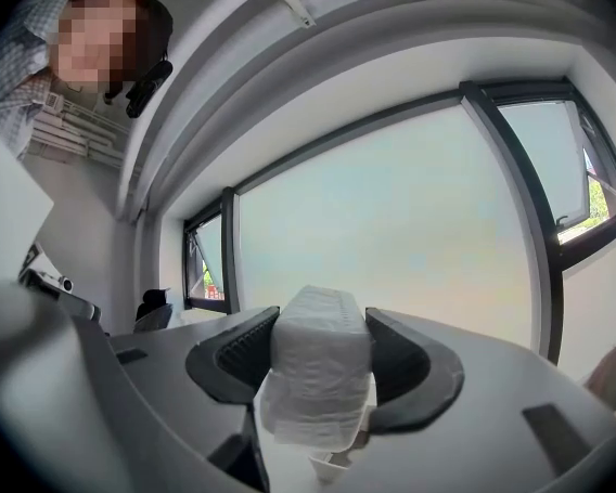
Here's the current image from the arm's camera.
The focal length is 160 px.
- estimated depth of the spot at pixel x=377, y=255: 68.2 cm
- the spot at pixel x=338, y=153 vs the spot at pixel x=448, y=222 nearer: The spot at pixel x=448, y=222
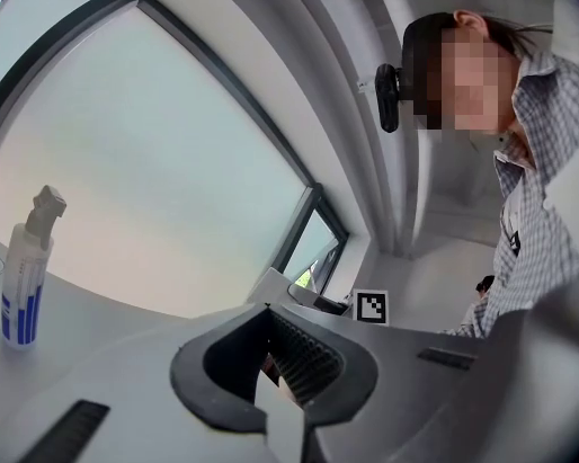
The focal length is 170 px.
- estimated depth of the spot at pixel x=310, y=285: 195.6 cm
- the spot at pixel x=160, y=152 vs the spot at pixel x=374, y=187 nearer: The spot at pixel x=160, y=152
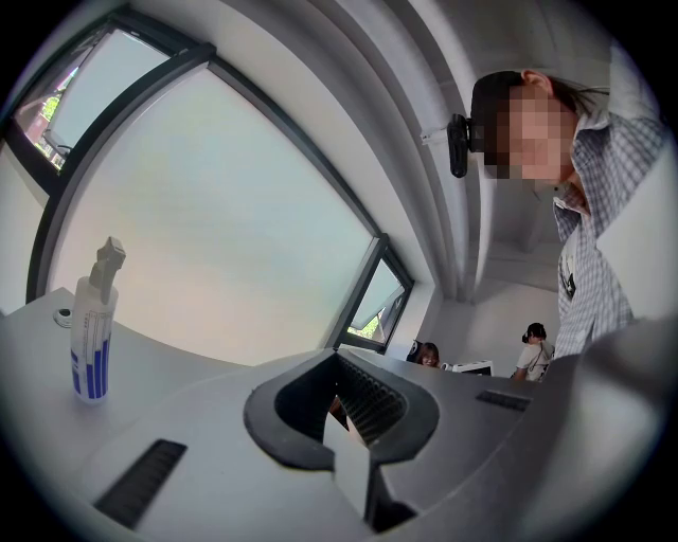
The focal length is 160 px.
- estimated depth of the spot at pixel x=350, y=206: 105.8 cm
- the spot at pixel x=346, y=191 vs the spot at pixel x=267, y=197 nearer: The spot at pixel x=267, y=197
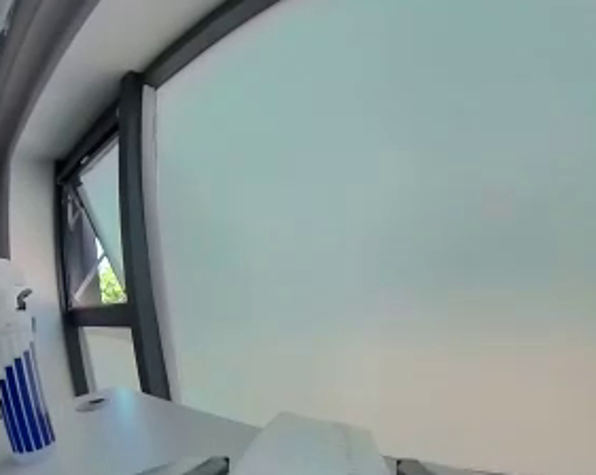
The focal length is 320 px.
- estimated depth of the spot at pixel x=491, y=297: 51.9 cm
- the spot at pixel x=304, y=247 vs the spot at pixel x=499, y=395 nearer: The spot at pixel x=499, y=395
